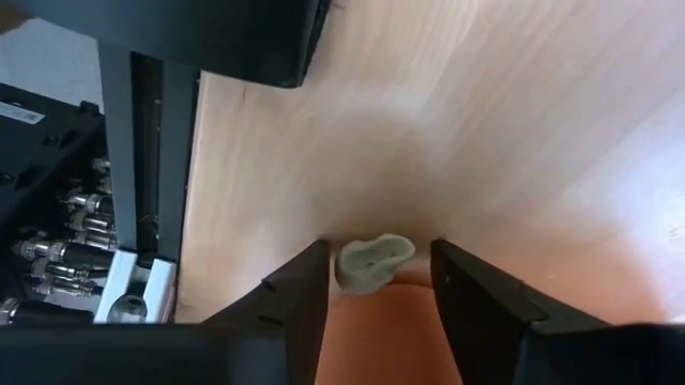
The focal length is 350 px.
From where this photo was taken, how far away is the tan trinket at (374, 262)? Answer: 10.4 centimetres
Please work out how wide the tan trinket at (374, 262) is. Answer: 2.4 centimetres
